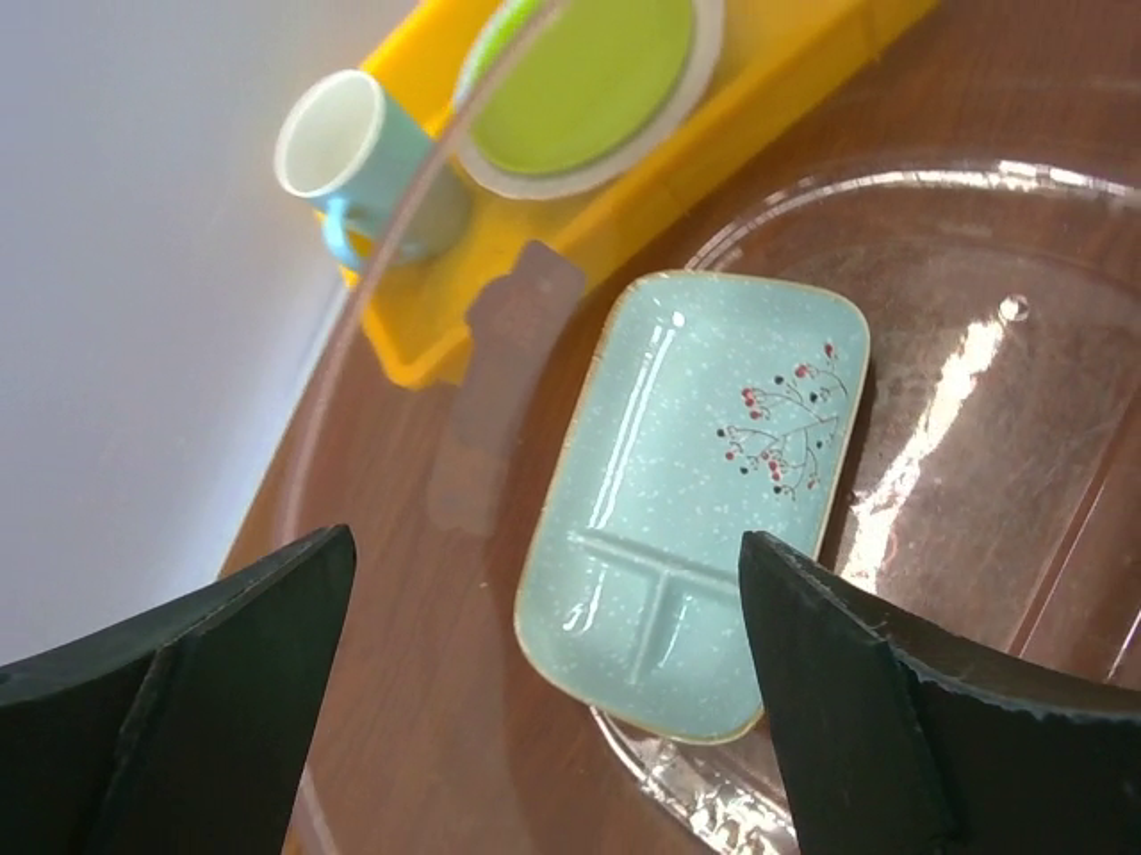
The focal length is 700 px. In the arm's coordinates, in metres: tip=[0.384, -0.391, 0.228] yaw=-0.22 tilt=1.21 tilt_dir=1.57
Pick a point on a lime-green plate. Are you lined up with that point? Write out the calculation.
Lime-green plate: pixel (599, 72)
Where the gripper would land if lowered straight down: (782, 605)
Error right in the image ≈ -0.070 m
Error up in the image ≈ 0.309 m
Image right, in the arm's axes = (cos(yaw), sin(yaw)) = (cos(-0.22), sin(-0.22)) = (0.976, -0.218)
Image up, in the arm's axes = (-sin(yaw), cos(yaw)) = (0.218, 0.976)
Move = error right * image right + error up * image up = -0.070 * (0.976, -0.218) + 0.309 * (0.218, 0.976) = (-0.001, 0.317) m
New position = tip + move = (0.384, -0.391) + (-0.001, 0.317) = (0.383, -0.074) m
Length of the move = sqrt((-0.001)^2 + 0.317^2) = 0.317 m
Lined up (within 0.02 m)? 0.317 >= 0.02, so no
